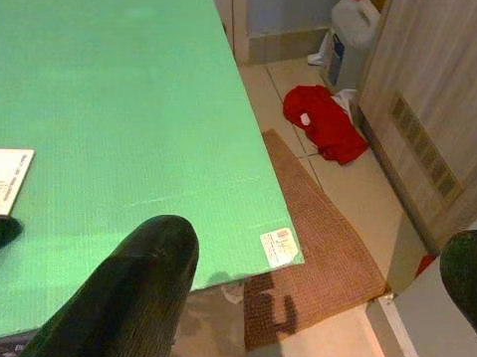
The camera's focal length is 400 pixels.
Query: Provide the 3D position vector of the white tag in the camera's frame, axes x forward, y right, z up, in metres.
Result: 0.302, -0.008, -0.024
